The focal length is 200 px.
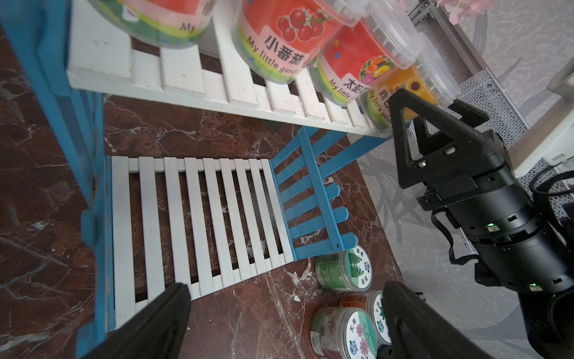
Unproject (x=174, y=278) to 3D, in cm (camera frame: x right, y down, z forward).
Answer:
(-16.1, 13.5, 29.0)

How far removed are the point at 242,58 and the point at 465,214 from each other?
0.234 metres

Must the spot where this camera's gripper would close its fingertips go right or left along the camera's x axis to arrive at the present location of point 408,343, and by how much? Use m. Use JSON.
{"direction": "right", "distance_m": 0.048}

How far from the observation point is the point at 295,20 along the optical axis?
10.6 cm

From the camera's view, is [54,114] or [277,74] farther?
[277,74]

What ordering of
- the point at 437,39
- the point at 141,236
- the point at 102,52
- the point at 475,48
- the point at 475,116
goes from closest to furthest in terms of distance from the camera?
the point at 102,52
the point at 475,116
the point at 141,236
the point at 475,48
the point at 437,39

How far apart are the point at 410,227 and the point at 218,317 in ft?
2.027

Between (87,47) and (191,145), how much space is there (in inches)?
12.80

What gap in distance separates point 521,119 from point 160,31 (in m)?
0.658

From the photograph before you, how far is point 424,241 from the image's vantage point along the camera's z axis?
62.8cm

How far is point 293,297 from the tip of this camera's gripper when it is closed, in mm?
337

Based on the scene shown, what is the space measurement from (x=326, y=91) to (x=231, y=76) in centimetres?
8.7

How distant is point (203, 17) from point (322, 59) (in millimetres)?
96

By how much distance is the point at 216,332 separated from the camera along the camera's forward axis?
11.79 inches

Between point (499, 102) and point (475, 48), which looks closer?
point (499, 102)

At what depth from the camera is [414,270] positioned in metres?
0.650

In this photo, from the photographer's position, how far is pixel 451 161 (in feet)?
0.532

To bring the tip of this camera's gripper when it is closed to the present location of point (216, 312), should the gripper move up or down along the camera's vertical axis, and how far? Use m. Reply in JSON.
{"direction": "down", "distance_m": 0.141}

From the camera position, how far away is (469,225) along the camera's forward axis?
196 millimetres

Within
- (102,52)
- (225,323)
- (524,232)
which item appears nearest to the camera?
(102,52)

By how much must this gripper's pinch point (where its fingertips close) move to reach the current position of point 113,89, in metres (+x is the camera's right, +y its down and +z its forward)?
(-0.075, -0.087, -0.008)

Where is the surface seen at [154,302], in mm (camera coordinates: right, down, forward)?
(-51, 45, 77)

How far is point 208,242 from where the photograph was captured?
0.338 meters

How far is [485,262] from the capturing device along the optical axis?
0.207 metres

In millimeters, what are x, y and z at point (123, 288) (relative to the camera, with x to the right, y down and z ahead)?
(-200, 126, 247)

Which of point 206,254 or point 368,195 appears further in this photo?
point 368,195

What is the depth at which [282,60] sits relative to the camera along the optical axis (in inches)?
4.91
